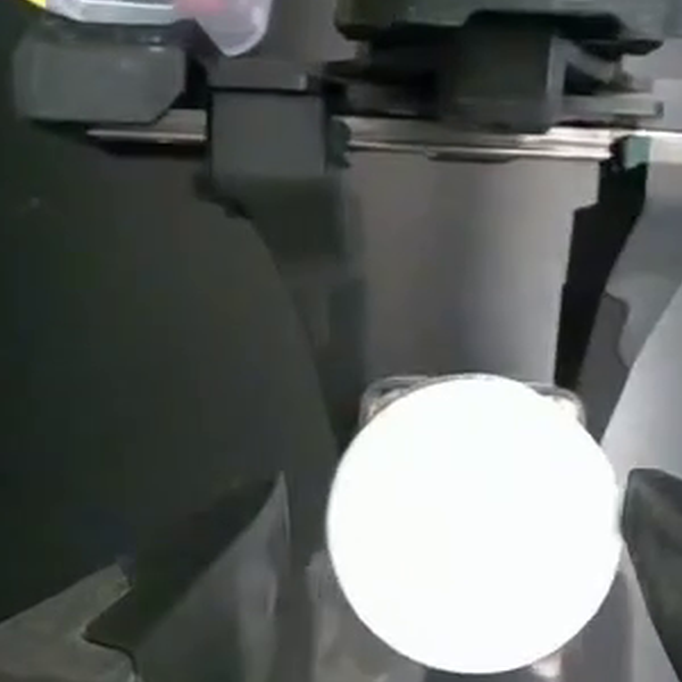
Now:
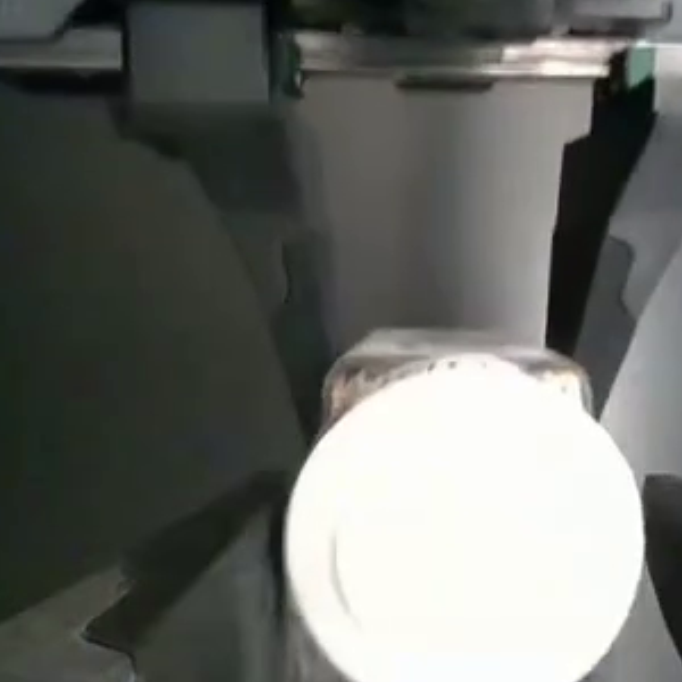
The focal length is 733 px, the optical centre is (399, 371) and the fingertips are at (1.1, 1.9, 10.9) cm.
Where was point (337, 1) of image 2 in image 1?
[383, 93]
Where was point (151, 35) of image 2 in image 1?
[230, 118]
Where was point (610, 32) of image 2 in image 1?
[612, 124]
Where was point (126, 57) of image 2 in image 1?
[209, 135]
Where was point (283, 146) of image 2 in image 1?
[332, 208]
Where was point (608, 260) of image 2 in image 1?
[605, 314]
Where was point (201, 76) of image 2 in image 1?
[269, 152]
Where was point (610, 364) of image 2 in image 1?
[608, 400]
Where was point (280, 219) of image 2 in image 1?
[328, 269]
